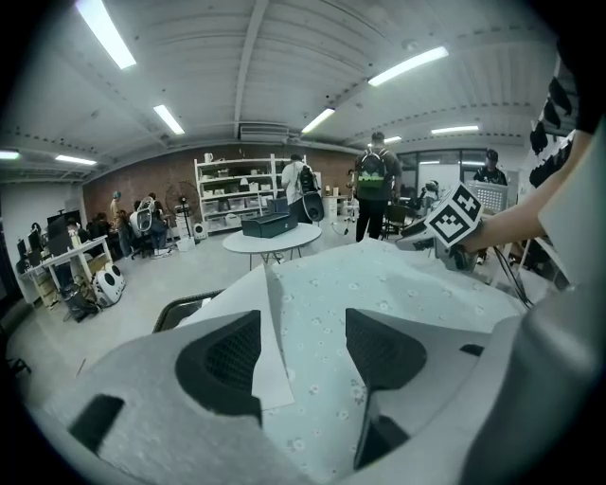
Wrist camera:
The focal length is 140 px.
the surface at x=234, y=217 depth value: 137.0 in
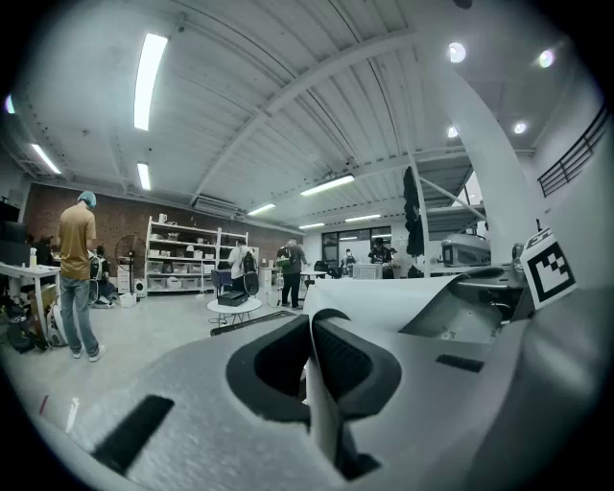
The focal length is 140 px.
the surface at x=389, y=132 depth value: 63.5 in
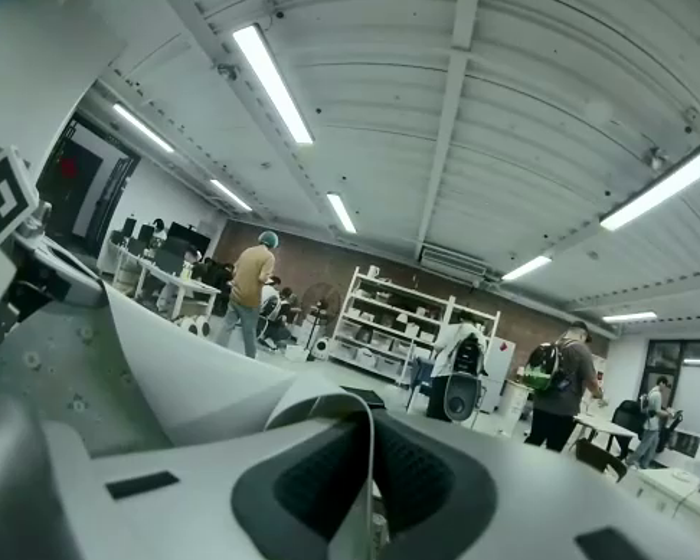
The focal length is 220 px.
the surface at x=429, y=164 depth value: 86.4 in
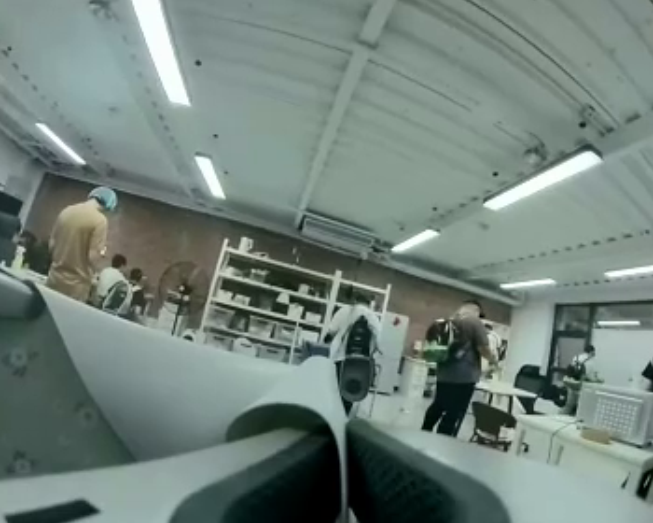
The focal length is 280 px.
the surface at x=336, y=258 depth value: 209.9 in
